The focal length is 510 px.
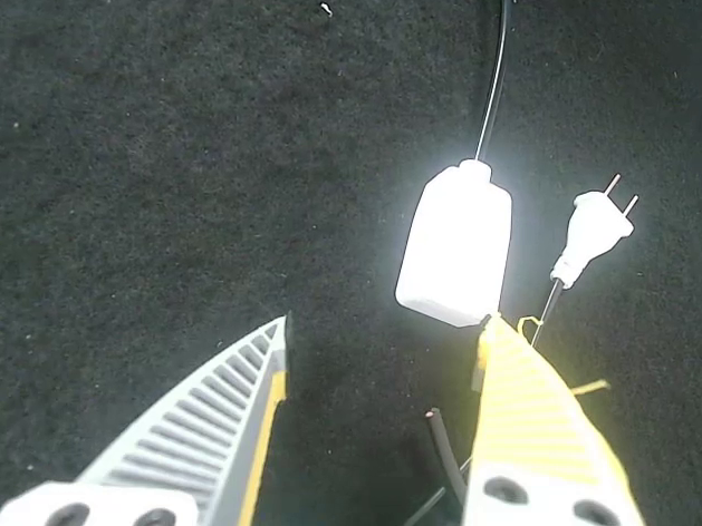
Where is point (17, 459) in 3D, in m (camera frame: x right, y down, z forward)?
(-0.084, 0.050, 0.127)

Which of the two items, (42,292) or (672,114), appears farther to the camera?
(672,114)

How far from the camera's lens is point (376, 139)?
189 mm

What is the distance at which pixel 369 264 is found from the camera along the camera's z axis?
0.573ft

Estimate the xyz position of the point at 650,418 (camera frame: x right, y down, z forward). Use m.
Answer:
(0.116, 0.061, 0.202)

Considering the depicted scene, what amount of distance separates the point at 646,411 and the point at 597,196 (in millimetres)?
87

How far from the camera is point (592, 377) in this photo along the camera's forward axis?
0.20 meters

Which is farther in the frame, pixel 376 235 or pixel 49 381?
pixel 376 235

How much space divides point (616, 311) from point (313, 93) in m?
0.15

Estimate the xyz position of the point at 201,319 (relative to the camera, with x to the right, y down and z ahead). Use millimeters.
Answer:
(-45, 17, 151)

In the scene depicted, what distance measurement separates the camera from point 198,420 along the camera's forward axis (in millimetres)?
94

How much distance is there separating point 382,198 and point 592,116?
11.8 cm

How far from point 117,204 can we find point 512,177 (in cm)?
14.7

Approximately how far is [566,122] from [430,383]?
0.13 metres

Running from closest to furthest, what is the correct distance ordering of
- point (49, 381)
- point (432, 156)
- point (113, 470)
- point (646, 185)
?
point (113, 470)
point (49, 381)
point (432, 156)
point (646, 185)

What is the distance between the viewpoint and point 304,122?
180 mm

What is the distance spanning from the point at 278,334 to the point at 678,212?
20.6 cm

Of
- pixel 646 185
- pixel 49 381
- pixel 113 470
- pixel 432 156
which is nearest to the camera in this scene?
pixel 113 470

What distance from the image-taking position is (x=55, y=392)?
0.13 metres

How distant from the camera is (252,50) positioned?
0.18 metres

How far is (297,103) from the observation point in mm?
181

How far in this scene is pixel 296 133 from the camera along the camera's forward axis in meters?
0.18

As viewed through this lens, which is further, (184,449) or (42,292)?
(42,292)
